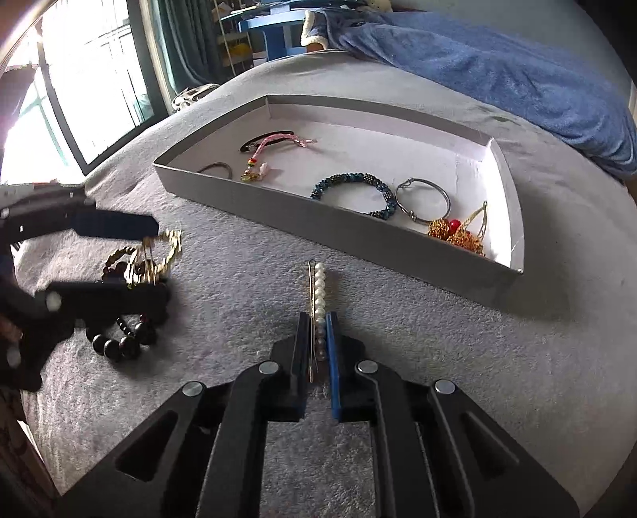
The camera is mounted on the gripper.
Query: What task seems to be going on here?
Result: Sorting jewellery into a tray
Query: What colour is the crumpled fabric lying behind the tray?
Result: Blue
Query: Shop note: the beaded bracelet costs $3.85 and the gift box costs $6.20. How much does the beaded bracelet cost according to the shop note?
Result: The beaded bracelet costs $3.85.
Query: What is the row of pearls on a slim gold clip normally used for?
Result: It is normally used to hold hair in place and decorate it.
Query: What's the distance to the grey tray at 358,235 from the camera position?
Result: That's 13.0 cm.
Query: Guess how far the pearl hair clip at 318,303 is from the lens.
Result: 12.7 cm, roughly.
